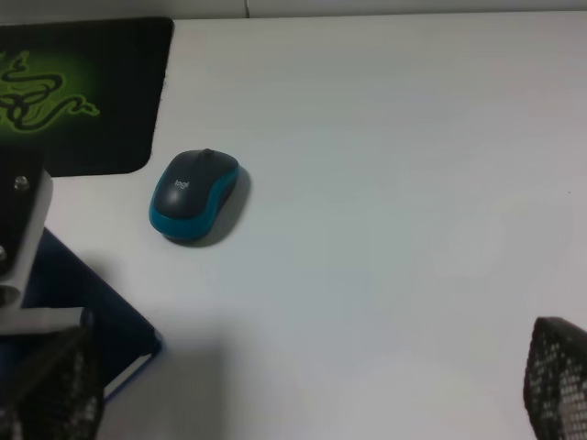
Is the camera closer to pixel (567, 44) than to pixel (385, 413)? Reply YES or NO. NO.
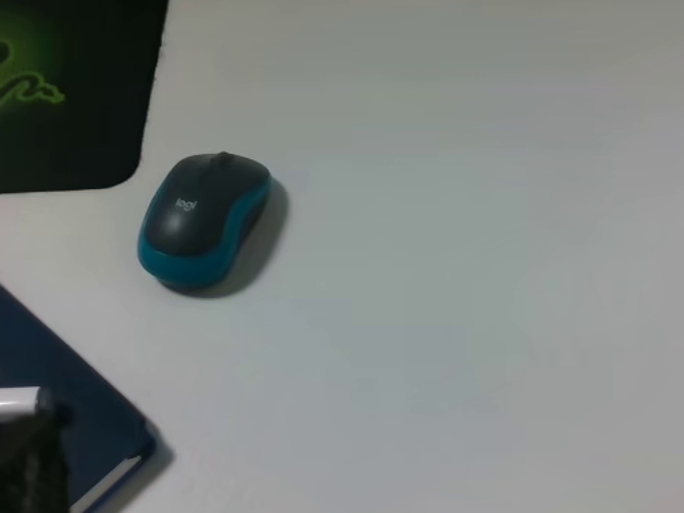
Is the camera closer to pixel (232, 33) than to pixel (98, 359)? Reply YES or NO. NO.
